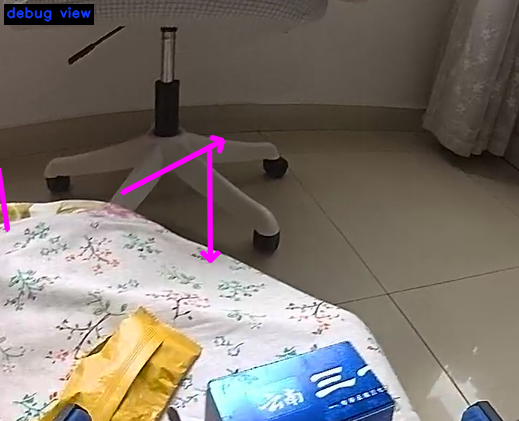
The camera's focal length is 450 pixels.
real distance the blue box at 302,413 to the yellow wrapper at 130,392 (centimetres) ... 11.4
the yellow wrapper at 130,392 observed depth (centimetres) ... 27.0
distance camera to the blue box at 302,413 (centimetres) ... 24.3
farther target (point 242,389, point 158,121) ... point 158,121
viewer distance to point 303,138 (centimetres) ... 138.9
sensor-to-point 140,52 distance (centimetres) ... 117.6
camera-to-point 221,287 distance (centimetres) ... 43.3
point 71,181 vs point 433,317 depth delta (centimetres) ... 28.4
